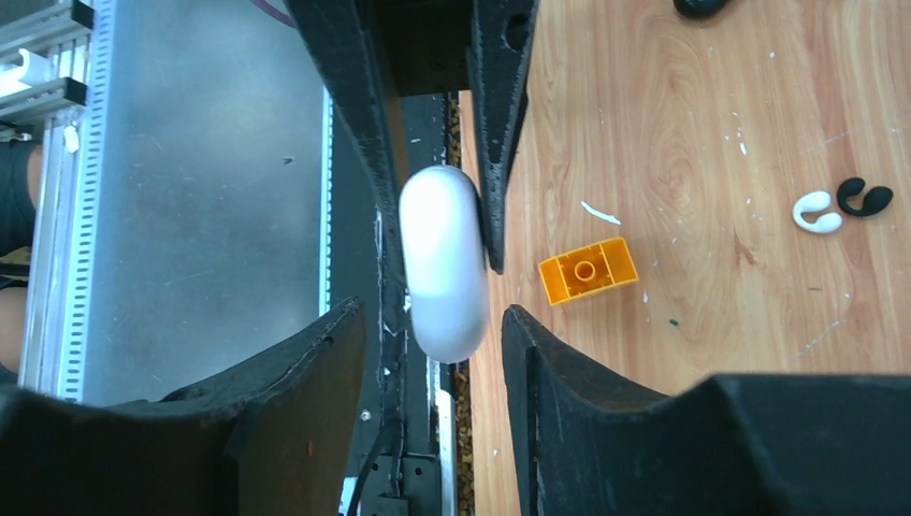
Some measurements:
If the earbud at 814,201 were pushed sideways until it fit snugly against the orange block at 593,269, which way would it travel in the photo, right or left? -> left
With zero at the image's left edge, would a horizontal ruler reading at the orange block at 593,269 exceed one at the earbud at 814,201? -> no
